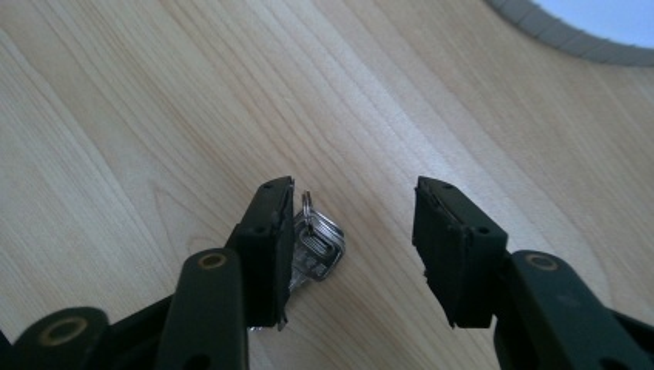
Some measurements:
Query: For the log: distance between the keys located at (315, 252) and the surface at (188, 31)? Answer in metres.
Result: It's about 0.117 metres.
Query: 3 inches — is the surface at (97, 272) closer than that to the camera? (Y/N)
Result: N
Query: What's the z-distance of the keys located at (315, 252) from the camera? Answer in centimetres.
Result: Close to 14.5 centimetres.
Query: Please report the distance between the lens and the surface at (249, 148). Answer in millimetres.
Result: About 152 millimetres from the camera.
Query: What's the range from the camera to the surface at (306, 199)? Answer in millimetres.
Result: Looks like 149 millimetres.
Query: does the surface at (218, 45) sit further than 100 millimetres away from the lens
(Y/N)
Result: Y
